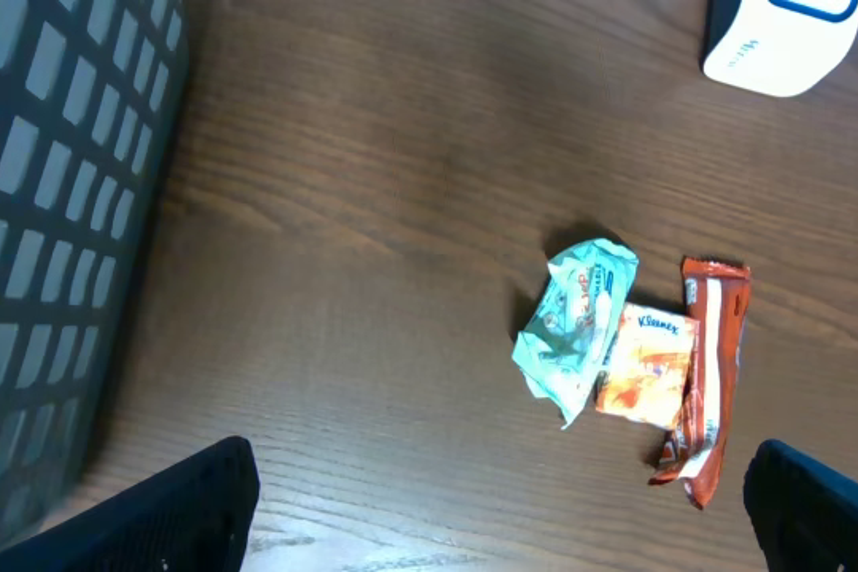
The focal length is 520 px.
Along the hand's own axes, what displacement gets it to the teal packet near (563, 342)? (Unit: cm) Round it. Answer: Right by 4 centimetres; down by 10 centimetres; forward by 20 centimetres.
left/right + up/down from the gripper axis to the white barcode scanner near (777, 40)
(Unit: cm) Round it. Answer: Right by 19 centimetres; up by 7 centimetres.
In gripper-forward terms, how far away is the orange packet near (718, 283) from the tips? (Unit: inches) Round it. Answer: ~10 inches.
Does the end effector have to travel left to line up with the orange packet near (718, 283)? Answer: No.
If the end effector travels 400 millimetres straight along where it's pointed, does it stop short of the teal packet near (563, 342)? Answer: No.
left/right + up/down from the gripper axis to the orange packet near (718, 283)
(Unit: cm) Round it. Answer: Right by 15 centimetres; down by 8 centimetres.
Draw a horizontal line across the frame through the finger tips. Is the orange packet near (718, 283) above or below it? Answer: Above.
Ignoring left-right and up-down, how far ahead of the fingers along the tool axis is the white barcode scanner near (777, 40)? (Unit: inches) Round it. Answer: ~12 inches.
